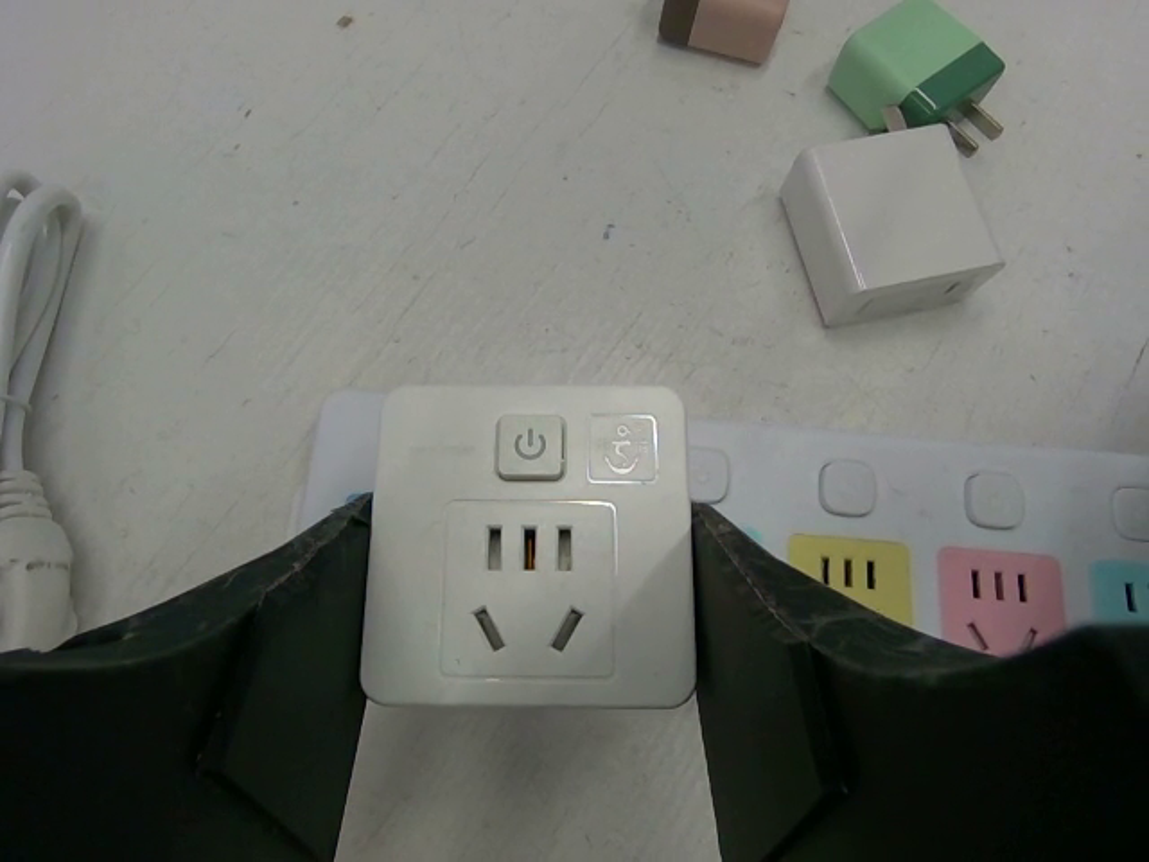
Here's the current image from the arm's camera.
If they were exactly equal in size, which would fill more of the frame: the white plug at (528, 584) or the white cube socket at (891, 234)?
the white plug
To bring the white cube socket to the middle of the view, should the image content be dragged left or right?
left
Would it be a mistake to say the white plug is farther from the camera than the power strip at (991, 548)?
yes
Which side of the white cube socket, right or left in the camera view, faces away from the white plug?
right
In image coordinates where y increases downward, which object has the bigger y value: the white cube socket or the power strip?
the power strip
If this picture were rotated 180 degrees, would the white plug end up to the left or right of the power strip?
right
